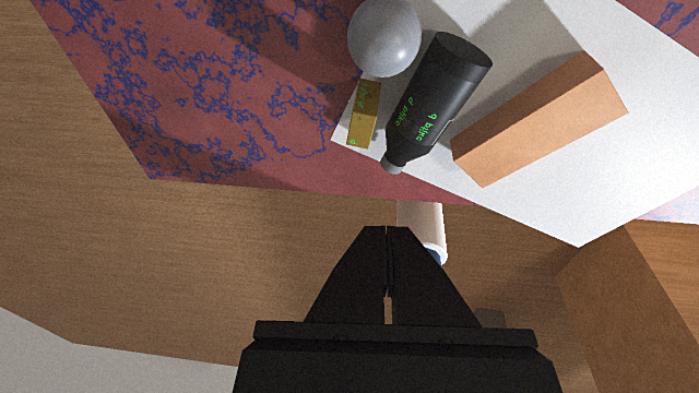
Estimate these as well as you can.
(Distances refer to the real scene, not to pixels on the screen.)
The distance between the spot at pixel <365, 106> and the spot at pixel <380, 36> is 0.068m.
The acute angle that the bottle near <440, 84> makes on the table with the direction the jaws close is 69 deg.
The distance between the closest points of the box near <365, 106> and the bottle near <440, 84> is 0.016m.
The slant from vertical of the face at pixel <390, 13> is 39 deg.
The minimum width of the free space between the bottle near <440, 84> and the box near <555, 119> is 0.028m.
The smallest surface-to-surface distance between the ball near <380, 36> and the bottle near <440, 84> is 0.009m.
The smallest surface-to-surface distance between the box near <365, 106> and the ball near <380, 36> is 0.024m.
